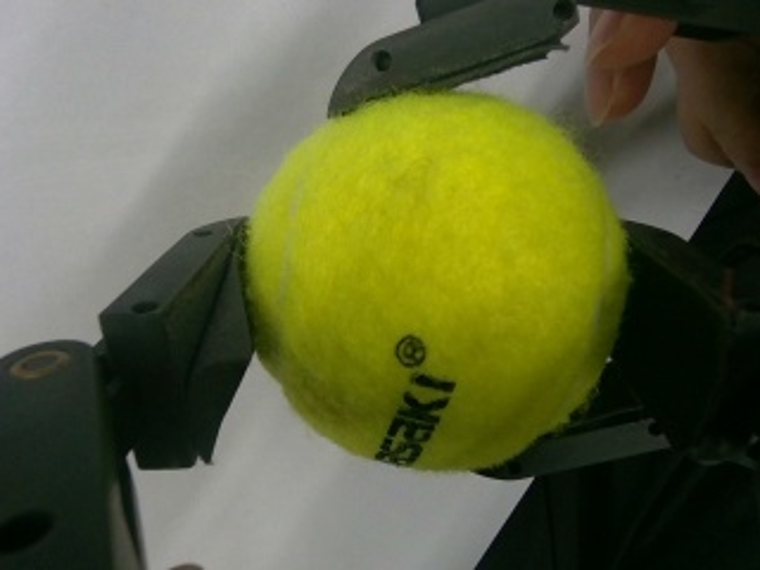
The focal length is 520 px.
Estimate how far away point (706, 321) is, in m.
0.078
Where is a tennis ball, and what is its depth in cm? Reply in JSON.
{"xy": [435, 267], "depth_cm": 7.5}
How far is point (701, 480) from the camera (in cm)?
23.0
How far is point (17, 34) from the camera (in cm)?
13.8
